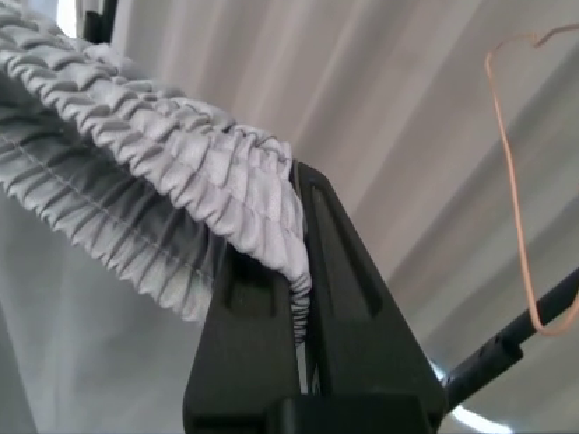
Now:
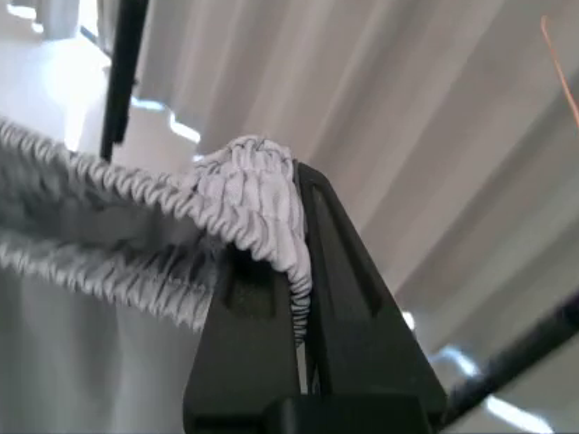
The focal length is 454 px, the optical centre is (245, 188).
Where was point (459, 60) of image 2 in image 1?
[428, 75]
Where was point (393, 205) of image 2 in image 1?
[365, 214]
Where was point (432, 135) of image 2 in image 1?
[403, 147]
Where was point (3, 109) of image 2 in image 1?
out of view
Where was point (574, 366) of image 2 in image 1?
[537, 374]
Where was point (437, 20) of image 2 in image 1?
[406, 34]
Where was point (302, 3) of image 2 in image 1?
[276, 14]
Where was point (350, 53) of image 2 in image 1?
[323, 65]
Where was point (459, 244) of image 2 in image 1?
[428, 254]
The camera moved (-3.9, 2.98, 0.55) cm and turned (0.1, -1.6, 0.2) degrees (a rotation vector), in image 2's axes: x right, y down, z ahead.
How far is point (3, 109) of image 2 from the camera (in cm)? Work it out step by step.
Match in image 1: out of view, so can't triangulate
Depth by eye ≈ 155.1 cm
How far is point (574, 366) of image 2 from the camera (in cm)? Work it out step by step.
Match in image 1: (537, 374)
Lens distortion: too large to triangulate
Depth by eye ≈ 106.7 cm
